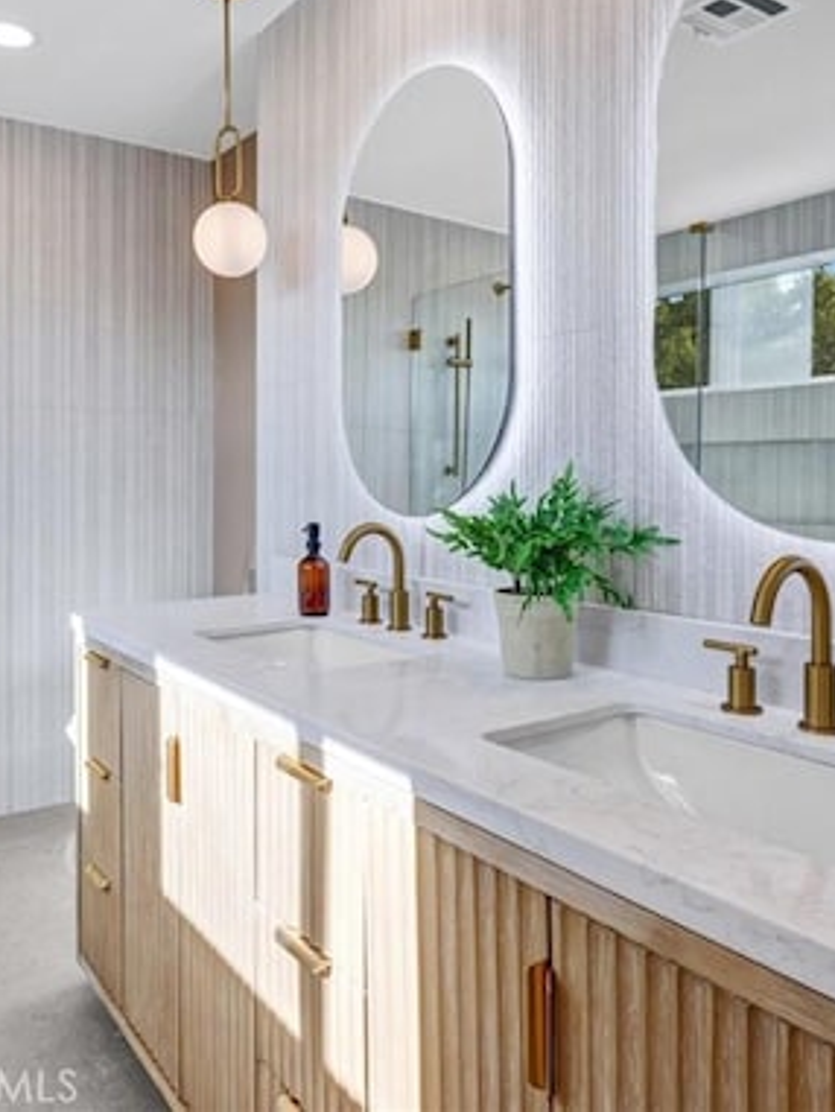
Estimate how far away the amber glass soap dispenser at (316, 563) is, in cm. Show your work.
Endpoints: (314, 521), (313, 618)
True size ≈ 23.7 cm
Size in pixels = sqrt((314 - 313)^2 + (618 - 521)^2) = 97 px
Focal length ≈ 850 px
Depth = focal length * true size / size in pixels = 850 * 23.7 / 97 = 207.7 cm
